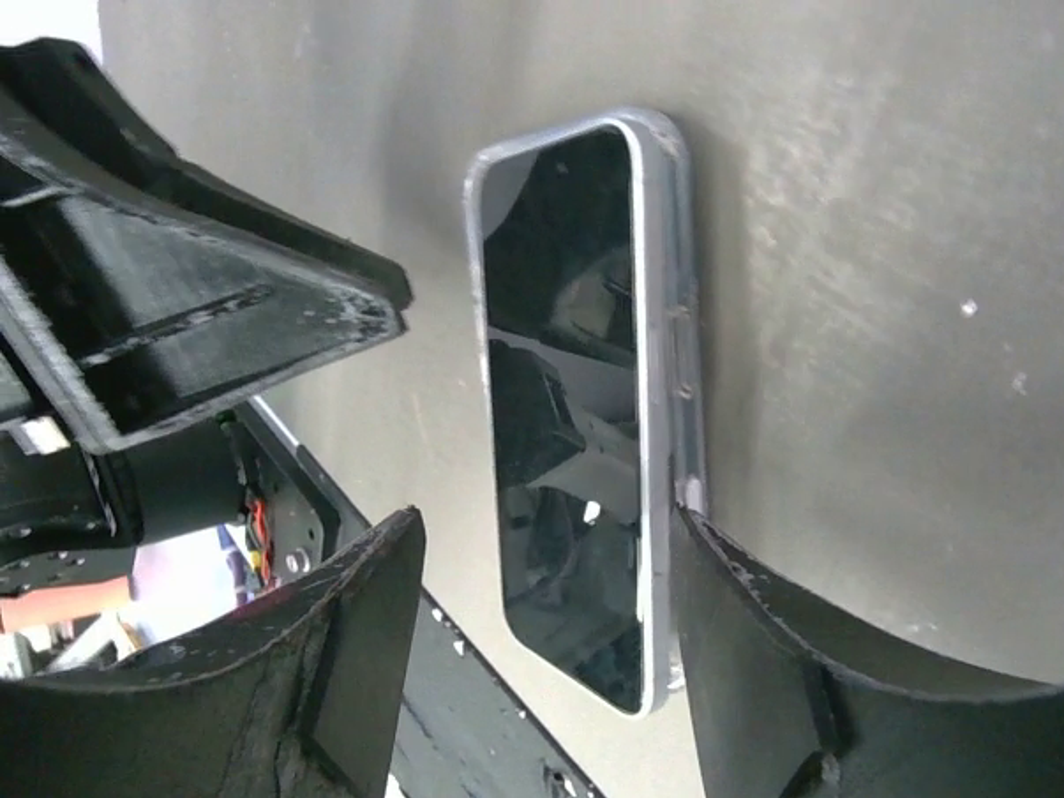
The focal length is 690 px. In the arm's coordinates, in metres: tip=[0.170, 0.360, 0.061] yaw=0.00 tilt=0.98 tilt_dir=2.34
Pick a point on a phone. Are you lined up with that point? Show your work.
Phone: at (577, 207)
Where the gripper would land, going straight down: (633, 494)
Offset right in the image ≈ -0.019 m
Offset up in the image ≈ 0.068 m
Image right, in the arm's axes = (cos(yaw), sin(yaw)) = (cos(0.00), sin(0.00)) = (1.000, 0.000)
Image up, in the arm's axes = (-sin(yaw), cos(yaw)) = (0.000, 1.000)
Move = offset right × image right + offset up × image up = -0.019 × (1.000, 0.000) + 0.068 × (0.000, 1.000) = (-0.019, 0.068) m
New position = tip + move = (0.170, 0.360) + (-0.019, 0.068) = (0.151, 0.428) m
Length of the move = √((-0.019)² + 0.068²) = 0.071 m
Lined up (within 0.02 m)? 0.071 ≥ 0.02, so no
